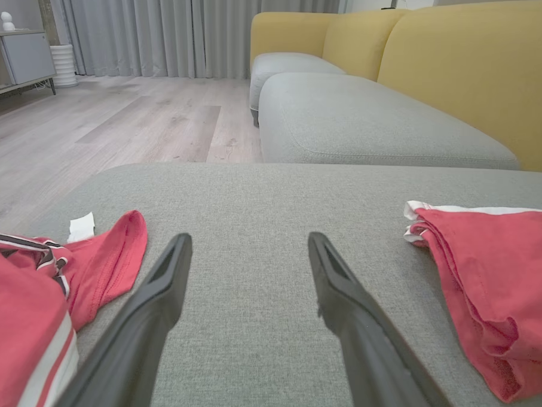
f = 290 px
> What's the z-distance of the spot at (232, 309) from the camera in cm? Format: JSON
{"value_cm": 22}
> Checking: how far is the spot at (25, 308) from my camera right now in cm? Format: JSON
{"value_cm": 16}
> Let me know the depth of the spot at (355, 106). Answer in cm. Format: JSON
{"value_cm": 87}
> how far away is the spot at (49, 223) from the camera in this shot
Answer in cm. Format: JSON
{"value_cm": 32}
> how far between the spot at (134, 90) and the spot at (49, 223)
Answer in cm. Format: JSON
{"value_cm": 285}
